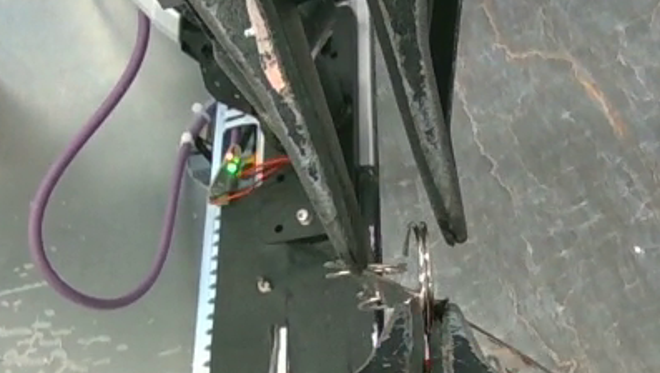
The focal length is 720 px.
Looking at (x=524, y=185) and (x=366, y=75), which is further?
(x=366, y=75)

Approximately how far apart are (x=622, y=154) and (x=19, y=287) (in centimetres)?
44.7

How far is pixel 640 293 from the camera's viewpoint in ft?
1.28

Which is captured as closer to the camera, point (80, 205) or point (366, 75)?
point (366, 75)

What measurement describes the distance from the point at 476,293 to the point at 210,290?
18.5 centimetres

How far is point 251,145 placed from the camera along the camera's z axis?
550mm

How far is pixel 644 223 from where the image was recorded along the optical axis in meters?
0.41

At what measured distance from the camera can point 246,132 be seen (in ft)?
1.84

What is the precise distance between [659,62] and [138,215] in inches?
15.29

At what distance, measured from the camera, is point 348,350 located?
17.47 inches

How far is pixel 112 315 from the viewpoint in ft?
1.73

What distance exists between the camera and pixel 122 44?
0.67m

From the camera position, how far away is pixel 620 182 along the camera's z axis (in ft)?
1.41

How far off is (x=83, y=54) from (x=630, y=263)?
1.650ft

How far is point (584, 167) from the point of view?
444 mm

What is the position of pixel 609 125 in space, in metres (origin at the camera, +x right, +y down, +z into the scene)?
(0.182, -0.040, 0.450)

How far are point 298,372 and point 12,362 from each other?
0.22 meters

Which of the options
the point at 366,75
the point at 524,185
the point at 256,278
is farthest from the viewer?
the point at 366,75

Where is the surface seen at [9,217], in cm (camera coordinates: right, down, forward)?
(-25.1, 2.6, 61.2)

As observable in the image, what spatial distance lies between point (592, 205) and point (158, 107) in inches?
14.04

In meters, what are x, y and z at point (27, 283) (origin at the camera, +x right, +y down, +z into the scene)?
(-0.222, 0.074, 0.570)

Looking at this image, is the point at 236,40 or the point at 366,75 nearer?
the point at 236,40

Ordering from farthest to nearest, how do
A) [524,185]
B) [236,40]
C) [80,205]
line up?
1. [80,205]
2. [524,185]
3. [236,40]
